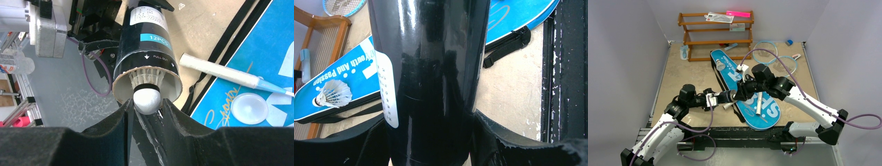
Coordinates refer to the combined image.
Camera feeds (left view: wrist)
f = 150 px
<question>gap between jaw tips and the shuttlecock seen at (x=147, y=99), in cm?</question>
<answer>approx 1.9 centimeters</answer>
